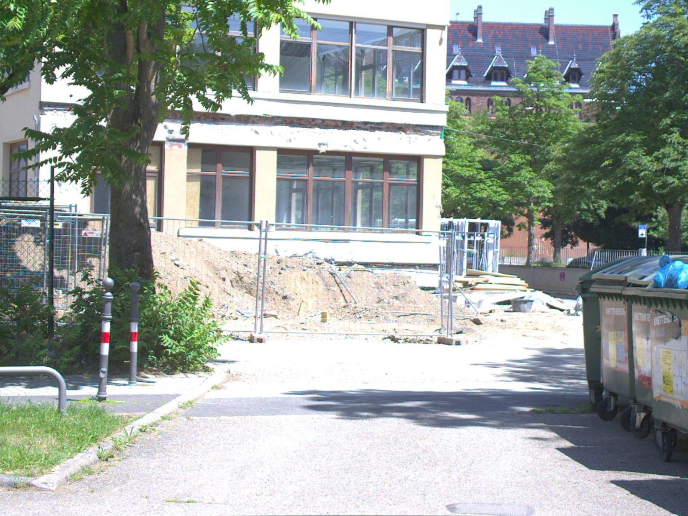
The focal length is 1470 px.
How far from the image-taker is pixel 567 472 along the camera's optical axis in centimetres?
1043

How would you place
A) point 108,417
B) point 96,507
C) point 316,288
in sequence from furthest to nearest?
point 316,288 → point 108,417 → point 96,507

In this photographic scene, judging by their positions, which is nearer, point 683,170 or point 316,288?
point 316,288

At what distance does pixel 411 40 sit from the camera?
166ft

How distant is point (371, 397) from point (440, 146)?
3188 cm

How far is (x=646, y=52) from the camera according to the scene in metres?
54.3

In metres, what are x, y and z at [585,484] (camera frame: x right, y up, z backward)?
(1.61, -1.51, -9.87)

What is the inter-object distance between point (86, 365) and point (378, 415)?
11.8 feet

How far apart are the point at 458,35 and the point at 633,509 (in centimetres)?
3981

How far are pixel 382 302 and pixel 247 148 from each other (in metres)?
11.9

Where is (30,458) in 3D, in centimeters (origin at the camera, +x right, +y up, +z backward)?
(-212, -134, -996)

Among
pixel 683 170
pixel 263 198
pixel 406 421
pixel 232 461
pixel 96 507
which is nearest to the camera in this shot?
pixel 96 507

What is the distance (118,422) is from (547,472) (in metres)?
3.46

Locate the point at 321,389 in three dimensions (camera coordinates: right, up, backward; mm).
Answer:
(-258, -1494, -16889)

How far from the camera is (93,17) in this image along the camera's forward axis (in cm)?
1355

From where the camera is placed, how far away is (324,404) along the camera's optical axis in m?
14.9

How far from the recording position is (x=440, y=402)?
15.7m

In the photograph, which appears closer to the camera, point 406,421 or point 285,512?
point 285,512

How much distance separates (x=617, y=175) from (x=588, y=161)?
11.8 feet

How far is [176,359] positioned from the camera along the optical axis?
16.3m

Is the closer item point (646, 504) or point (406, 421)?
point (646, 504)

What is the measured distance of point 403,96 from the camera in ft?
155

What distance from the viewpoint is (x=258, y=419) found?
13.5 metres
